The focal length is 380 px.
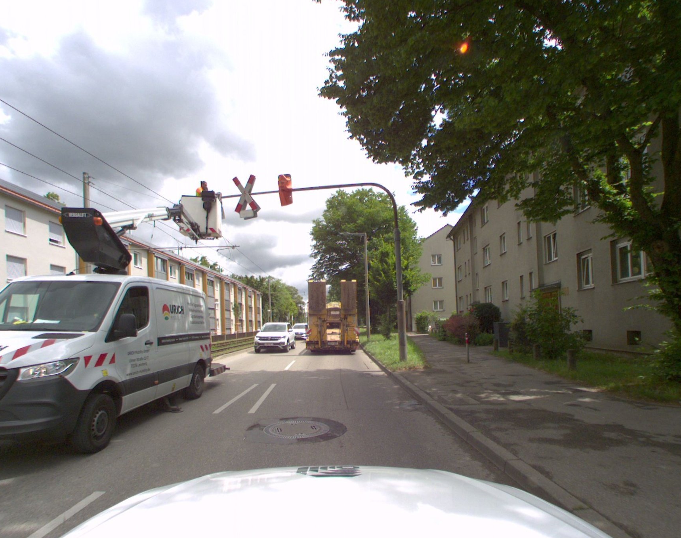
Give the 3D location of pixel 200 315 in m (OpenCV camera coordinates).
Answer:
(-2.99, 0.98, 7.91)

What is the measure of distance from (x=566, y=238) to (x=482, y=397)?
10339mm

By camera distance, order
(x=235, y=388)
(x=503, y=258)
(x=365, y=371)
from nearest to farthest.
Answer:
(x=235, y=388)
(x=365, y=371)
(x=503, y=258)

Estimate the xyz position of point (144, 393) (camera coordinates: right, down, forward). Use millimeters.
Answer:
(-2950, 1823, 5413)

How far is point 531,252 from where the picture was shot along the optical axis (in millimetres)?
18052

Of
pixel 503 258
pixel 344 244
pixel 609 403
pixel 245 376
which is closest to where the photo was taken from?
pixel 609 403

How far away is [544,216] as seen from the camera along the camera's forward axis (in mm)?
10551

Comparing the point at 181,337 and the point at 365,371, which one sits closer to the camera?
the point at 181,337

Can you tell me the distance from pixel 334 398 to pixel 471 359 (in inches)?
255

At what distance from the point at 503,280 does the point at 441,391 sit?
1626cm

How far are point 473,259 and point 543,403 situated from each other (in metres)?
24.5

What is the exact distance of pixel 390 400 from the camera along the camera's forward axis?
7180 mm

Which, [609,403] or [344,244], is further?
[344,244]

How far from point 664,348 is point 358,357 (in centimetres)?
1114

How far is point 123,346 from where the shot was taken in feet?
16.1

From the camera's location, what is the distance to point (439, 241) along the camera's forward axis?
45.3 m

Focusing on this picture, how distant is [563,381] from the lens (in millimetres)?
7849

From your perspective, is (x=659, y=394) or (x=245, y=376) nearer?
(x=659, y=394)

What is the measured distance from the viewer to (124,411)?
4882mm

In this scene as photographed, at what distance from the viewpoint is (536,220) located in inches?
431

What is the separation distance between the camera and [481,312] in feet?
68.6

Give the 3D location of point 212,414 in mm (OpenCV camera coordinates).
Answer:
(-2153, 2389, 6048)

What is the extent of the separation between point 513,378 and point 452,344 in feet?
38.0
